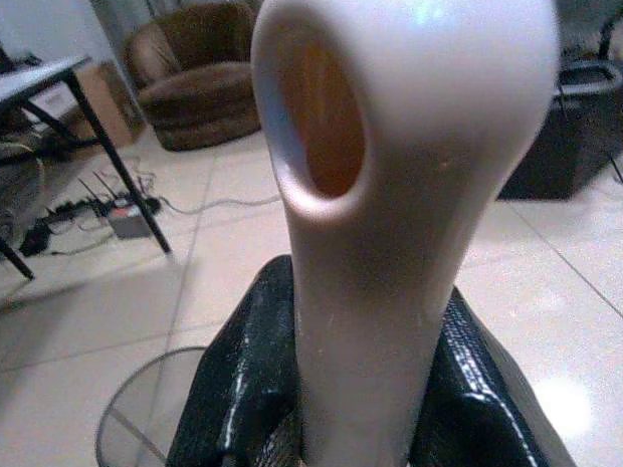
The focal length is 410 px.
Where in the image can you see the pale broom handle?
[390, 192]

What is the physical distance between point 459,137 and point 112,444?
2.357ft

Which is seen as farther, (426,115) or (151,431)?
(151,431)

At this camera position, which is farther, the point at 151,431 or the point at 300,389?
the point at 151,431

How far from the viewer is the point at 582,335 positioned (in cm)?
83.2

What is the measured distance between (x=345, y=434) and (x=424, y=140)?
0.047 metres

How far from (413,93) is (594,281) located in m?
1.082

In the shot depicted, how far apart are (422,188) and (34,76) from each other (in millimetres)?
1182

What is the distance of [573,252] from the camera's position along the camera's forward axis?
39.63 inches

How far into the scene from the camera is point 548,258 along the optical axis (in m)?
1.009

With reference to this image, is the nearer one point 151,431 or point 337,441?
point 337,441

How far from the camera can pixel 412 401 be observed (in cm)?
6.2

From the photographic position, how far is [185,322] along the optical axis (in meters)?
1.109

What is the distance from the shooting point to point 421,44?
53 mm

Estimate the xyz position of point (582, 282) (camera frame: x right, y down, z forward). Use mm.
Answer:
(624, 114, 934)

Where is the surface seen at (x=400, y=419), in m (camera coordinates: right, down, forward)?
(0.014, 0.029, 0.063)

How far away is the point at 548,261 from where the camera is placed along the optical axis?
100.3 centimetres

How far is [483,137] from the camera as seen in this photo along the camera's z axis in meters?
0.062
